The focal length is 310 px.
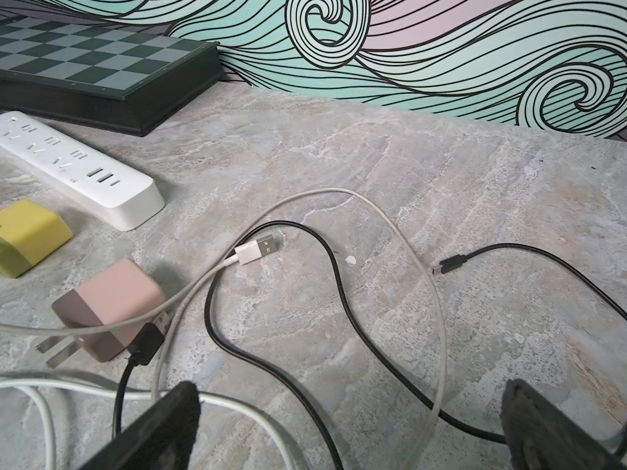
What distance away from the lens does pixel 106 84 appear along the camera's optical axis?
0.361 meters

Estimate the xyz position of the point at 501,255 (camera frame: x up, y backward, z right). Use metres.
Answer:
(-0.015, -0.229, 0.149)

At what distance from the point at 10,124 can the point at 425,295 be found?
0.419 m

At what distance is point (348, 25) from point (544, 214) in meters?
0.321

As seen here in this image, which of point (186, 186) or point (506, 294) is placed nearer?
point (506, 294)

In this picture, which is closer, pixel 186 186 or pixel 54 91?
pixel 186 186

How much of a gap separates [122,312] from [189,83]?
31.7cm

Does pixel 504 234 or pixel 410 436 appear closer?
pixel 410 436

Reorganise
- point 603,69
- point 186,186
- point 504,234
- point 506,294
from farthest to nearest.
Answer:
1. point 603,69
2. point 186,186
3. point 504,234
4. point 506,294

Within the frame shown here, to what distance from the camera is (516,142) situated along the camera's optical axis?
1.075 ft

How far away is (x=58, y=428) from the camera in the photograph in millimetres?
177

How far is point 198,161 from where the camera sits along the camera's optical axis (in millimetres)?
325

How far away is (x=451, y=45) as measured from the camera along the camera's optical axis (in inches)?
14.53

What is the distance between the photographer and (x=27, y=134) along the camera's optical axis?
0.319 meters

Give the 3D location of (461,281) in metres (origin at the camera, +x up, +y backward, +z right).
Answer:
(-0.031, -0.217, 0.110)

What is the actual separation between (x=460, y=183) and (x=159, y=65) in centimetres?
38.2

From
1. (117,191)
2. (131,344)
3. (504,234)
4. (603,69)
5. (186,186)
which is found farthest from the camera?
(603,69)

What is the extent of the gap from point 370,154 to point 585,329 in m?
0.226

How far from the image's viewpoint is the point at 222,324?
0.208 meters

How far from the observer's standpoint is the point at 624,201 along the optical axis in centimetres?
26.0

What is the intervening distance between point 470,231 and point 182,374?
0.228 metres

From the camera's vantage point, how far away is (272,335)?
20.0cm

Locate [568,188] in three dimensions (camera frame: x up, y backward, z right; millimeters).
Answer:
(43, -275, 251)
